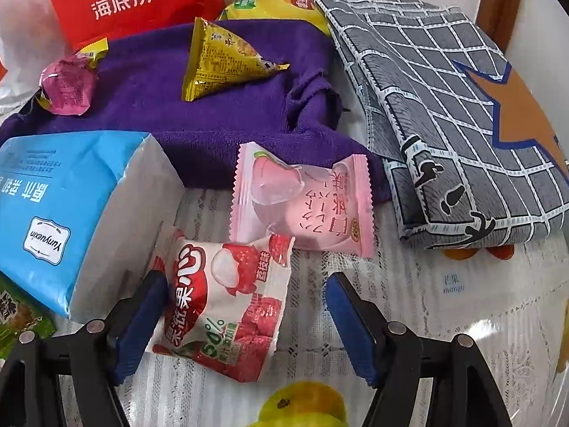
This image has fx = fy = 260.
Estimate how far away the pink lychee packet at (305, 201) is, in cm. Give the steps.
Actual span ≈ 4.0 cm
Edges: (300, 248), (309, 165)
Apparent span = √((309 - 300)² + (248 - 165)²) = 83 px
Distance from the camera = focal length · actual span / apparent span = 260 · 4.0 / 83 = 12.5 cm
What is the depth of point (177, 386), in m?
0.096
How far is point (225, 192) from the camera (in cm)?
15.0
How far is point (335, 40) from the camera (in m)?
0.218
